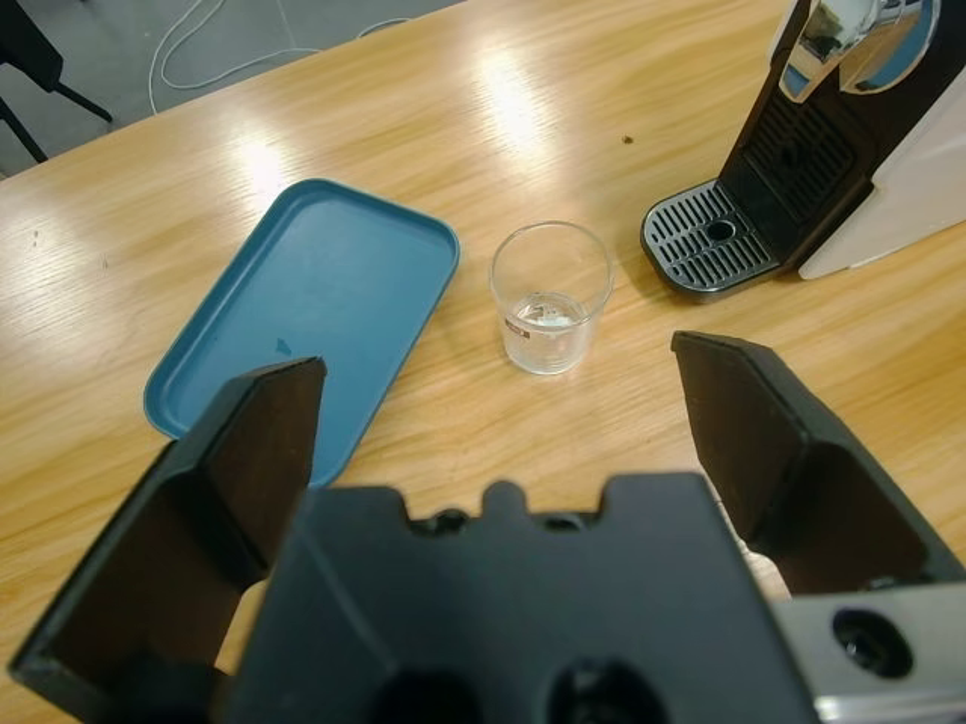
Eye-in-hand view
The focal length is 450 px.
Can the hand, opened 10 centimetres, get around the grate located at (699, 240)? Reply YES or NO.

YES

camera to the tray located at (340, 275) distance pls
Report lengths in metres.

0.363 metres

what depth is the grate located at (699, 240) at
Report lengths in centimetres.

32.3 centimetres

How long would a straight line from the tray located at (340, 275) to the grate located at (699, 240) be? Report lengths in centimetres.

27.6 centimetres

